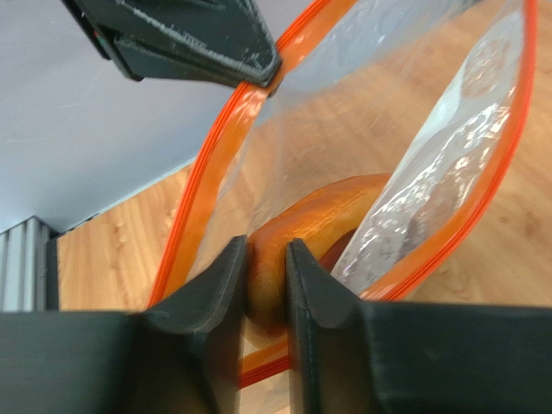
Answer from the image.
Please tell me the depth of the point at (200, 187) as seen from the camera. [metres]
Roughly 0.139 metres.

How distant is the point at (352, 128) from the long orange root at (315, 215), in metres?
About 0.326 metres, straight-line.

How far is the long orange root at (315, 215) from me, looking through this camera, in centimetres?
Roughly 14.7 centimetres.

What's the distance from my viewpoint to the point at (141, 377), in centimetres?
The point at (141, 377) sits about 4.0 centimetres away.

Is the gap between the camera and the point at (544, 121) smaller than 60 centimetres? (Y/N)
Y

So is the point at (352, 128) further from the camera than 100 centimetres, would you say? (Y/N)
N

